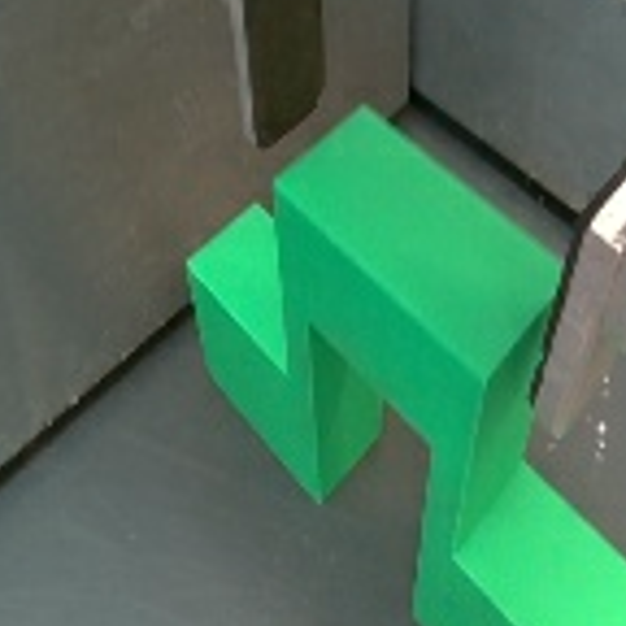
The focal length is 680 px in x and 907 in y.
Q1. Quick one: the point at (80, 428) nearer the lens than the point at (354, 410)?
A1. No

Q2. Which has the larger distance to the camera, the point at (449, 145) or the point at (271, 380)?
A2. point at (449, 145)

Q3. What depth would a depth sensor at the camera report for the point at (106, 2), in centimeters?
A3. 25.1

